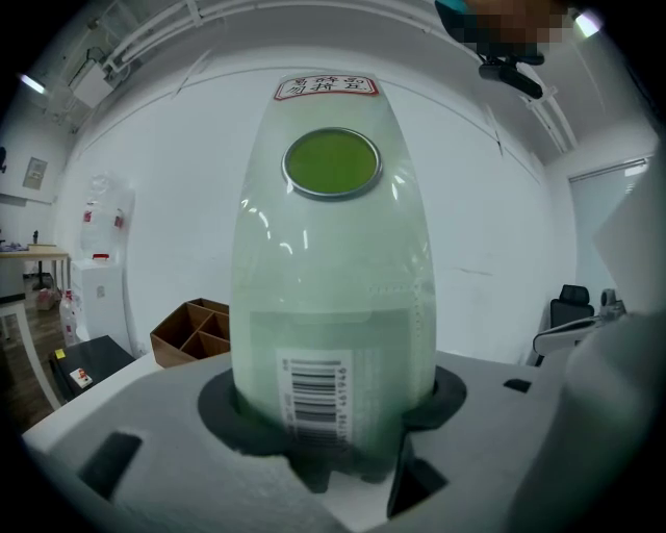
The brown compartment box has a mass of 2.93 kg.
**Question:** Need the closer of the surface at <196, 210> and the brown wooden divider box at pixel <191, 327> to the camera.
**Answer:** The brown wooden divider box at pixel <191, 327>.

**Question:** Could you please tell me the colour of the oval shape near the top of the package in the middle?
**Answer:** The oval is green with a silvery-grey rim.

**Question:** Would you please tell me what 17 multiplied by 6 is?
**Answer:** It is 102.

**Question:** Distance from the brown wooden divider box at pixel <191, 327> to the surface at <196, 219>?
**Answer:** 0.500 m.

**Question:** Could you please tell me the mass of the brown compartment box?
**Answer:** 2.93 kg

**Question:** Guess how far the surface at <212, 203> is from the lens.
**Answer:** 0.536 m.

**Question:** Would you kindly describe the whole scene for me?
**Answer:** A pale green plastic package with a barcode stands upright, close to the camera, between the dark-edged parts of a grey gripper. Behind it is a white-walled room with a brown compartment box, a water dispenser on the left and an office chair on the right. The view is strongly curved, as if through a fisheye lens.

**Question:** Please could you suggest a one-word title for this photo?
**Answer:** Packaging

